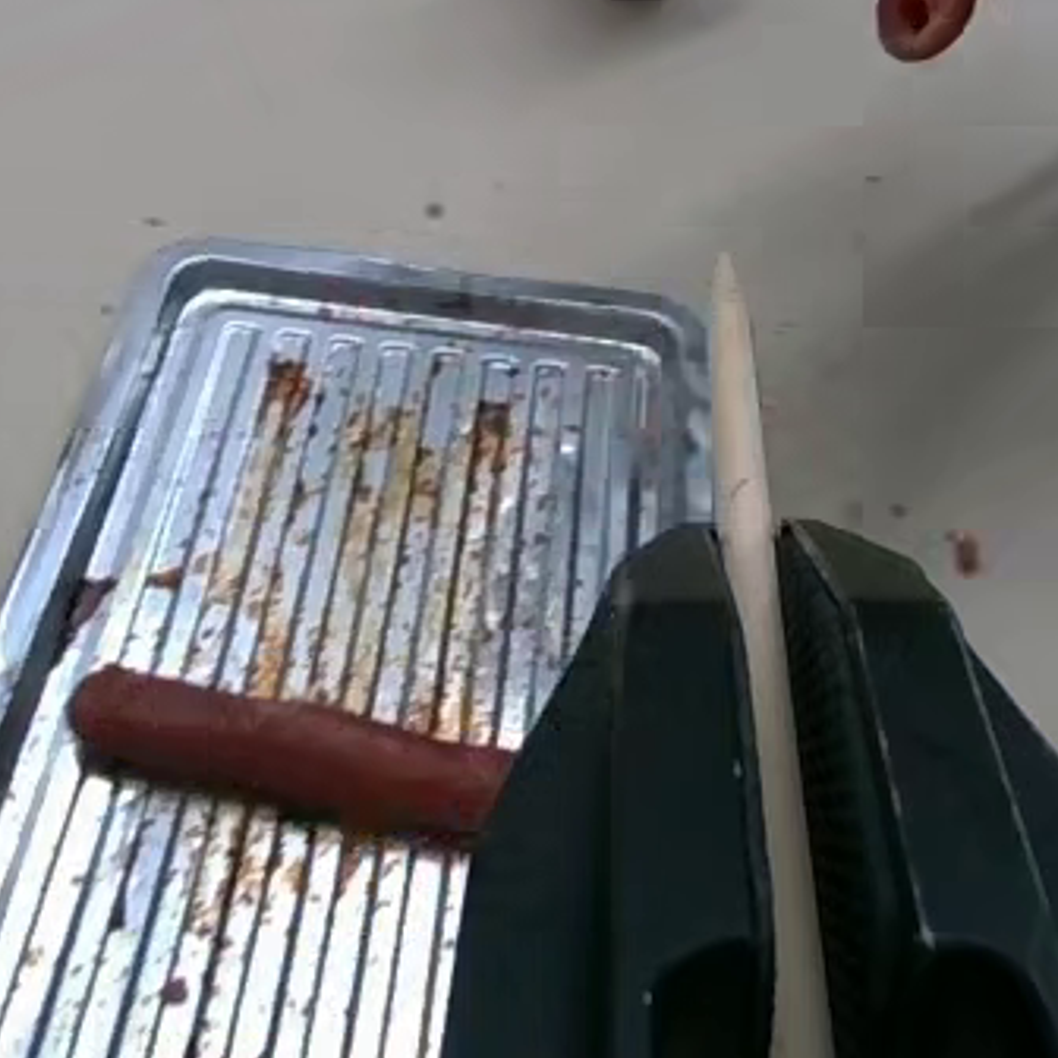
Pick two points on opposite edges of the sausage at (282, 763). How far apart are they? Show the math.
True size ≈ 1.8 cm
Edges: (273, 801), (298, 704)
Apparent size = √((298 − 273)² + (801 − 704)²) = 100 px
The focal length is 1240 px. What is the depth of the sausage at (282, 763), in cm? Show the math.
Depth = focal length × true size ÷ apparent size = 1240 × 1.8 ÷ 100 = 22.3 cm
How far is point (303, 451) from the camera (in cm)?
28.4
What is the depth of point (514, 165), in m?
0.361
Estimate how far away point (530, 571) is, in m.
0.271
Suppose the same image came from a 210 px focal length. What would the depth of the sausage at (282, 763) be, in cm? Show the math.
Depth = focal length × true size ÷ apparent size = 210 × 1.8 ÷ 100 = 3.8 cm
